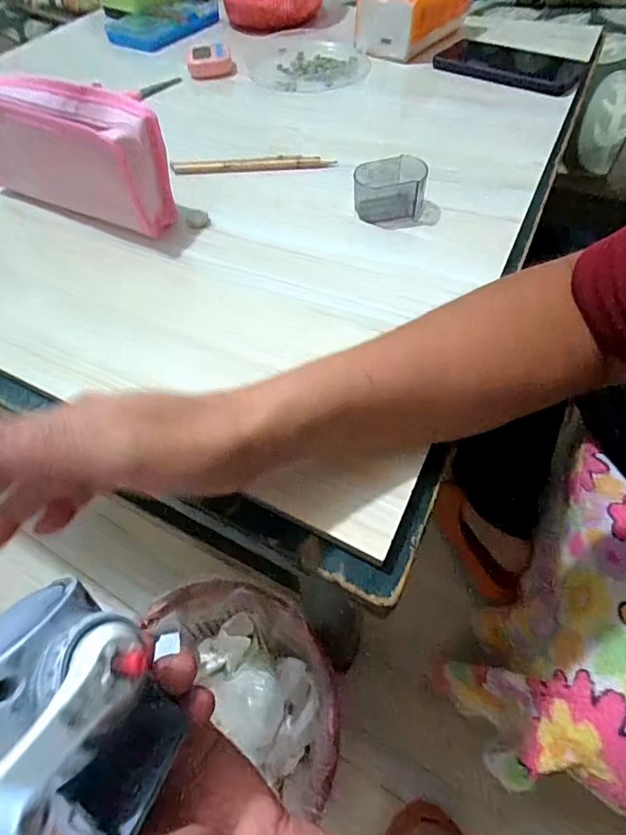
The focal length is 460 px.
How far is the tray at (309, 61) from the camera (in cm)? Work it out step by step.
Opposite edges: (251, 66), (370, 66)
Physical span ≈ 15.5 cm
Span in pixels = 370 - 251 = 119 px
Depth = focal length · physical span / span in pixels = 460 · 15.5 / 119 = 59.9 cm
